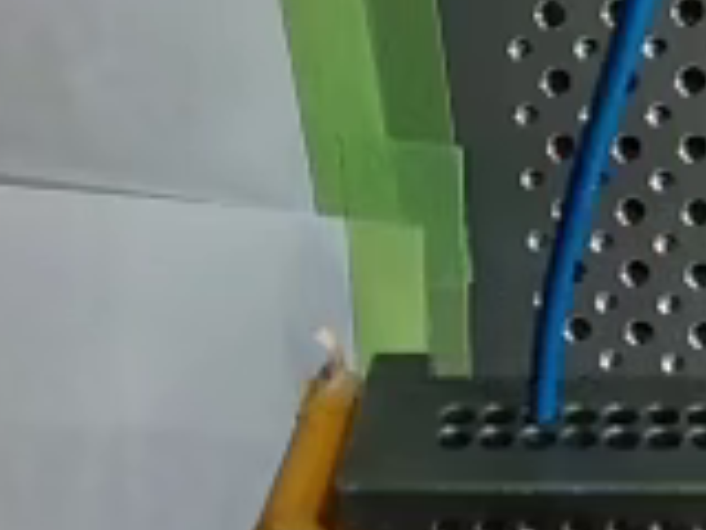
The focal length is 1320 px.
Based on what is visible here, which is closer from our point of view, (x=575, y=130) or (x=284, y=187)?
(x=575, y=130)

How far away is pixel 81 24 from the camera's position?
1.452 feet

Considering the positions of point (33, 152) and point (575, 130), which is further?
point (33, 152)

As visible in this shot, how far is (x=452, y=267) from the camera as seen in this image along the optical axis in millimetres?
420

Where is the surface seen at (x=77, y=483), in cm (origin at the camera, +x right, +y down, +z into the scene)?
(-10.4, 8.4, 53.7)

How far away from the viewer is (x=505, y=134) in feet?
1.298

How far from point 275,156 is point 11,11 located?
0.327 ft

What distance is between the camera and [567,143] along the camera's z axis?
39.4 cm

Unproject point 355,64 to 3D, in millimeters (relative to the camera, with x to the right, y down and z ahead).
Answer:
(1, -61, 406)

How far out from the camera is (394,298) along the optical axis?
1.423ft

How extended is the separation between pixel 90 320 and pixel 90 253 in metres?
0.028

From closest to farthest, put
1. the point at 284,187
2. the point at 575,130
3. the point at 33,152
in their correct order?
the point at 575,130, the point at 284,187, the point at 33,152

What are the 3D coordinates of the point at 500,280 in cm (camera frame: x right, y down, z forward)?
(4.6, 0.5, 41.6)

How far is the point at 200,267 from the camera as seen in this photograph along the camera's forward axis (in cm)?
46.2

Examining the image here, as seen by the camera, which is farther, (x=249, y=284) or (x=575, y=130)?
(x=249, y=284)

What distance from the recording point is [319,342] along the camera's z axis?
448mm

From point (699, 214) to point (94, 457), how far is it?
259mm

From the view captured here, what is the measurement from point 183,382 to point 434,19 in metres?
0.172

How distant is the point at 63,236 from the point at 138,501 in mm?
111

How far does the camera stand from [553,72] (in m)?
0.385

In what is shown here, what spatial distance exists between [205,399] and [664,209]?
0.618 ft

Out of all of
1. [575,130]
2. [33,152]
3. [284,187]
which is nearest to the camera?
[575,130]

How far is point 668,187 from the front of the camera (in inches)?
15.02
